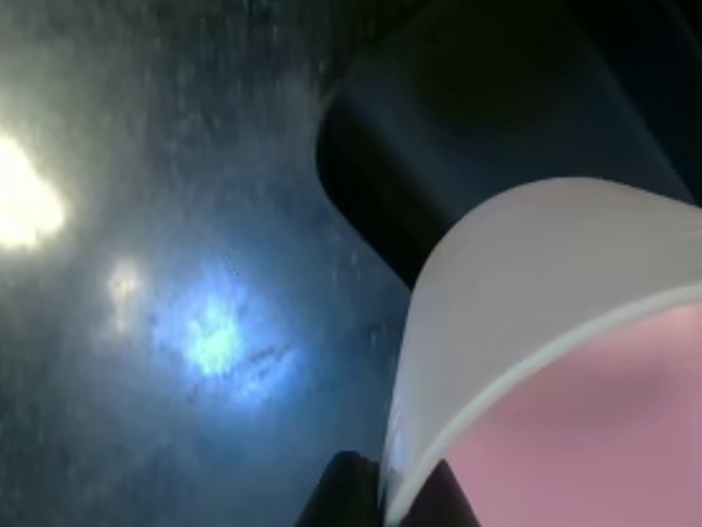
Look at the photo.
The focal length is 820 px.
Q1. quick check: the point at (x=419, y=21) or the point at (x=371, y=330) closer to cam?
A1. the point at (x=419, y=21)

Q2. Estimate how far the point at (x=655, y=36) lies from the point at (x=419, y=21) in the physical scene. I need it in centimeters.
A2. around 6.5 cm

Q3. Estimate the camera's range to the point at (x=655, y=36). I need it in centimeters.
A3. around 22.1 cm

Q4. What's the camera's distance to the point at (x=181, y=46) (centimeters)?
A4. around 21.2 cm

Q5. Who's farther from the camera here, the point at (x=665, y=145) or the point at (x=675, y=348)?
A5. the point at (x=665, y=145)

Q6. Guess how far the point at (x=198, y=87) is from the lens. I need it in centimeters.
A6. around 21.6 cm

